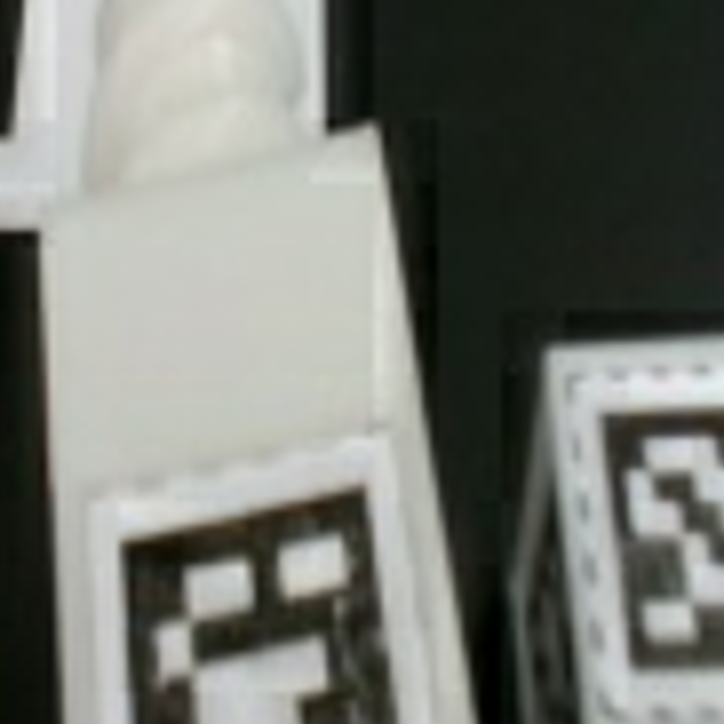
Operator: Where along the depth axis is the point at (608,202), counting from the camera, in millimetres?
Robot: 198 millimetres
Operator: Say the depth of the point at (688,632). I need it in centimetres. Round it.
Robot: 14 centimetres
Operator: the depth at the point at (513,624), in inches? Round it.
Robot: 7 inches
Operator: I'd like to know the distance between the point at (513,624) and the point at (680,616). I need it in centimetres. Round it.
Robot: 3 centimetres
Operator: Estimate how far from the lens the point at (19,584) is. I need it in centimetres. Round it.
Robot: 17 centimetres
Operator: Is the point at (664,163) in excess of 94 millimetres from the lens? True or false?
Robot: true
